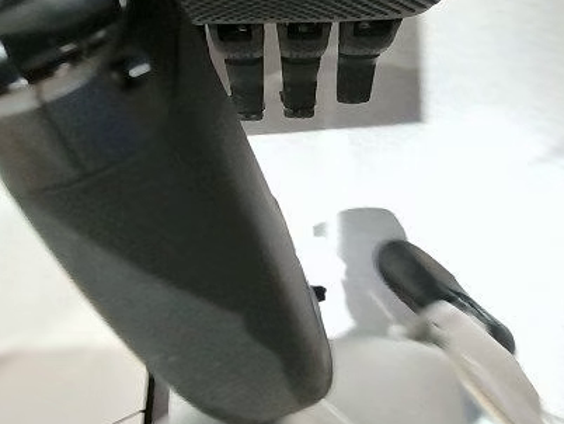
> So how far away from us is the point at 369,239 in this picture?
Close to 61.9 centimetres.
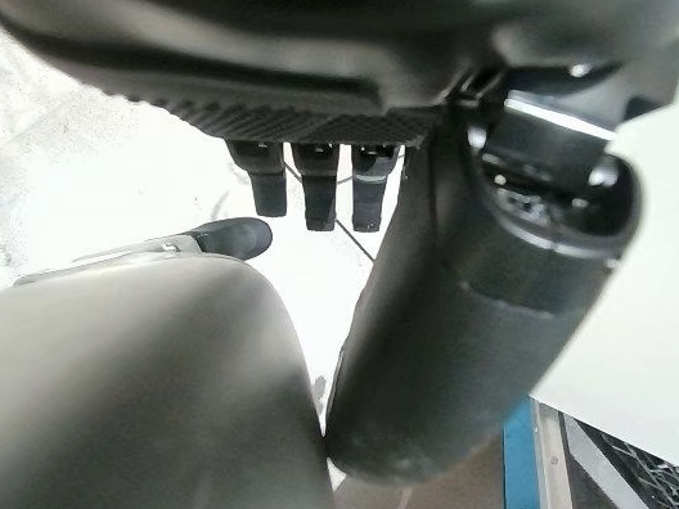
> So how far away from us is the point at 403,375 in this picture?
Close to 6.7 centimetres.
